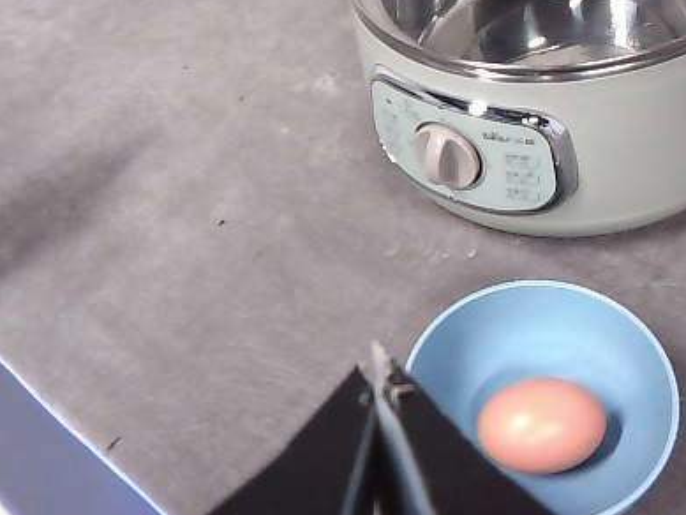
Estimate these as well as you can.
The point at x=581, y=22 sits 51.1 cm from the camera.
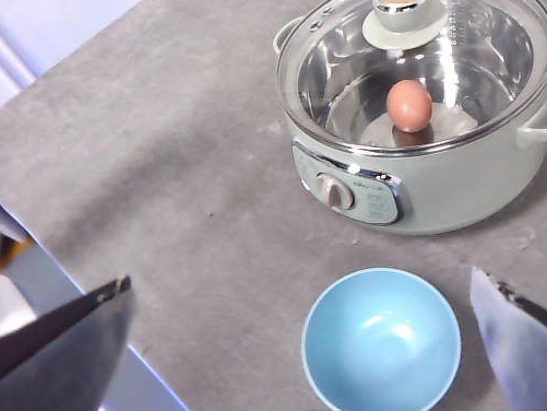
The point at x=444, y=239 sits 45.9 cm from the camera.
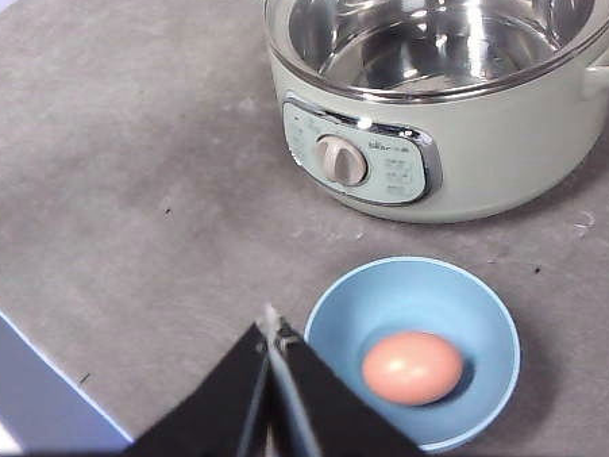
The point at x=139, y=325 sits 46.2 cm from the camera.
